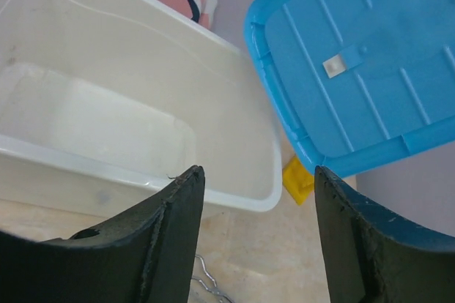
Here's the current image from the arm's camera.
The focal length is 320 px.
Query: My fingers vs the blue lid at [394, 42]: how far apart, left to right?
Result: right: 5.2 inches
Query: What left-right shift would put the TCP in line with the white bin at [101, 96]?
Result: left: 9.3 inches
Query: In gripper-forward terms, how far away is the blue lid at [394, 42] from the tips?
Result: roughly 7.3 inches
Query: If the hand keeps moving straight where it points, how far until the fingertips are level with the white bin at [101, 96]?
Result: roughly 10.5 inches
